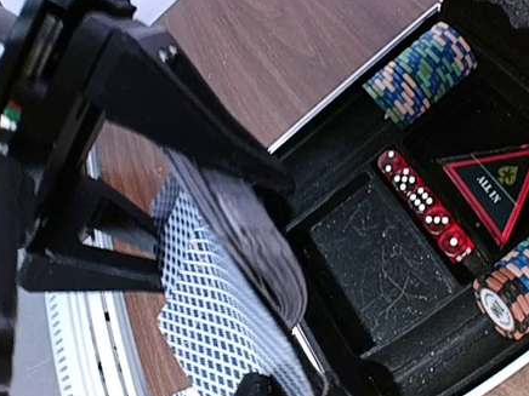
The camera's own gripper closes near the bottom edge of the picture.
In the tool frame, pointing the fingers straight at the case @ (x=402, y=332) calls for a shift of 65 millimeters to the right and 80 millimeters down.
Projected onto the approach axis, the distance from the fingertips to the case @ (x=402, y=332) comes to 95 millimeters.
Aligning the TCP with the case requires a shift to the right.
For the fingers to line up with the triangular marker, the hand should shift 123 millimeters to the right.
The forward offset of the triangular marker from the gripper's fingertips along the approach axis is 138 millimeters.
